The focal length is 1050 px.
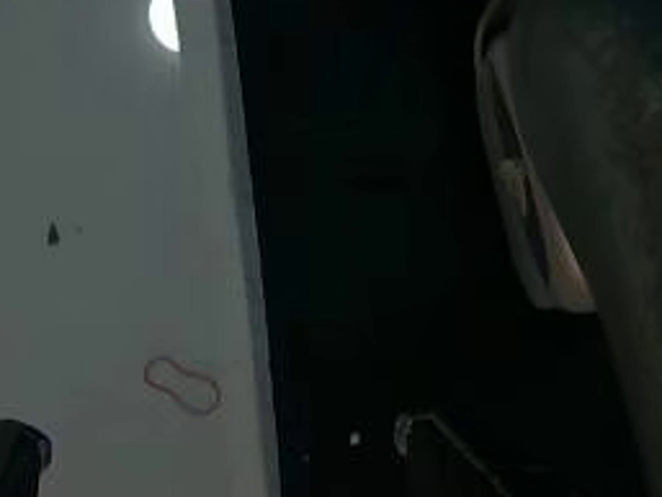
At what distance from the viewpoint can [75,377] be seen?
680mm

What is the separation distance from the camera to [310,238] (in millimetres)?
643

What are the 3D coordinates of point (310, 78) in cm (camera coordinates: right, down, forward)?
(-1.2, -9.8, 61.6)

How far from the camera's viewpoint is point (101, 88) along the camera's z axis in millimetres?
619

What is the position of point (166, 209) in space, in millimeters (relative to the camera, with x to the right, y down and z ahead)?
(-101, -24, 644)

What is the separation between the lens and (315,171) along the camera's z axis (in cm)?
63.1

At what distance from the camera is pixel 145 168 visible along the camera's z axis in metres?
0.64

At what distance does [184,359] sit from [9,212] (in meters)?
0.15

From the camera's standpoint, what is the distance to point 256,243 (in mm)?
645

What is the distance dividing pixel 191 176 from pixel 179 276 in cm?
6.5

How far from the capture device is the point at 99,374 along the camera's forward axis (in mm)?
676

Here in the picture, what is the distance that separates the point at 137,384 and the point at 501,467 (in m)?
0.60

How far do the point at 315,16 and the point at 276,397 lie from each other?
0.783 feet

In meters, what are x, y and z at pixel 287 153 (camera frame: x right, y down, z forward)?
(-0.026, -0.056, 0.629)

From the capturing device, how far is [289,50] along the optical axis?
2.003 ft

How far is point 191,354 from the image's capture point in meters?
0.67

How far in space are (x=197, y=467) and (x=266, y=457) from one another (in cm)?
4.8

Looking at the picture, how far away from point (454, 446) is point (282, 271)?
55.2cm
